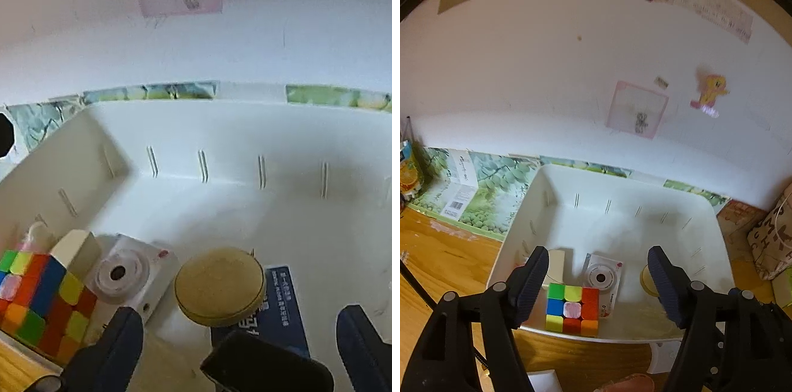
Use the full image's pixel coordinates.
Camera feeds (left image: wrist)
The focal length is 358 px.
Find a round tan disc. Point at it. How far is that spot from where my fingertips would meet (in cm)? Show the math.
Where the fingertips would meet: pixel (244, 317), depth ≈ 12.9 cm
Round tan disc: pixel (222, 285), depth ≈ 20.0 cm
Forward = object depth - fingertip depth = 20.0 - 12.9 = 7.1 cm
Right of the fingertips ≈ -1.2 cm
Down from the fingertips ≈ 0.1 cm
Total distance = √(forward² + right² + down²) = √(7.1² + (-1.2)² + 0.1²) = 7.2 cm
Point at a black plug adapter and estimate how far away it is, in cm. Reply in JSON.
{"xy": [271, 380], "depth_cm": 14.7}
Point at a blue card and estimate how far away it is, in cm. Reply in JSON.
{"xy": [285, 308], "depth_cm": 19.8}
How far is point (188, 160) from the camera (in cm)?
34.2
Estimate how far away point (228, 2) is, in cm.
23.0
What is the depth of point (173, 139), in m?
0.33
